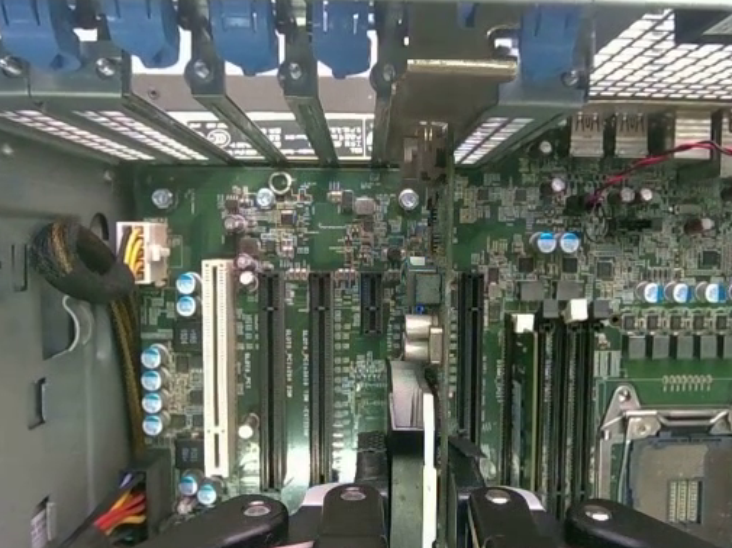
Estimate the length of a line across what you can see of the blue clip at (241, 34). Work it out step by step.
Actual size ~ 1.2 cm
Opposite edges: (215, 38), (274, 30)
Size in the image = sqrt((274 - 215)**2 + (38 - 30)**2) = 60 px
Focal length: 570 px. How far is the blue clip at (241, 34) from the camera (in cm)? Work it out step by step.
Distance = focal length * actual size / size in the image = 570 * 1.2 / 60 = 11.4 cm
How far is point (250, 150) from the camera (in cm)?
21.2
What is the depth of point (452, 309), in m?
0.236
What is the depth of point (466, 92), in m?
0.129
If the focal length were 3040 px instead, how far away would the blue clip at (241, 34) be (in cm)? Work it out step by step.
Distance = focal length * actual size / size in the image = 3040 * 1.2 / 60 = 60.8 cm
